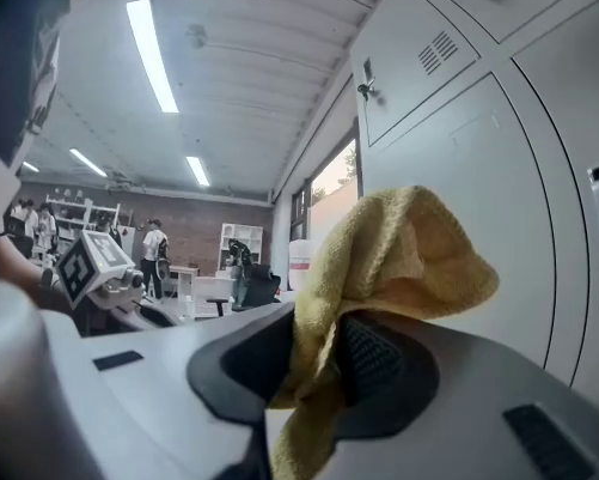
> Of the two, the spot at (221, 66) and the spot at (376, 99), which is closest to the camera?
the spot at (376, 99)
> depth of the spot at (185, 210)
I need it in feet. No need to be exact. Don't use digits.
fourteen feet
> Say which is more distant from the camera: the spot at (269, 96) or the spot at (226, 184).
the spot at (226, 184)
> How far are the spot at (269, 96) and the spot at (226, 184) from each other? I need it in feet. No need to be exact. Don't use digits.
ten feet
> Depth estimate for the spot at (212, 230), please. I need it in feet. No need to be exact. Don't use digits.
fourteen feet
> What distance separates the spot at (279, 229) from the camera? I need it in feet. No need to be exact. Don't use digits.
fourteen feet
